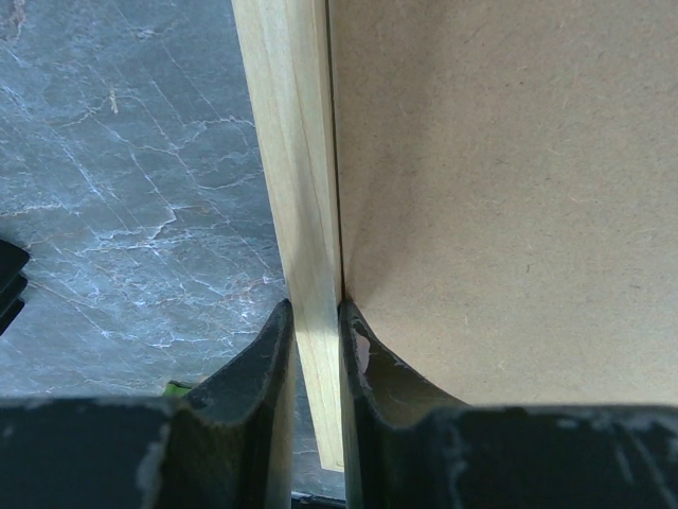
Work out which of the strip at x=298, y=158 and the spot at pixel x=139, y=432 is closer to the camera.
spot at pixel x=139, y=432
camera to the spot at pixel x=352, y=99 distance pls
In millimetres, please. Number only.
105
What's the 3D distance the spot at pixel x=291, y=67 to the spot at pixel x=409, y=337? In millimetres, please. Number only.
108
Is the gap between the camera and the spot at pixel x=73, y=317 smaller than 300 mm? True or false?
true
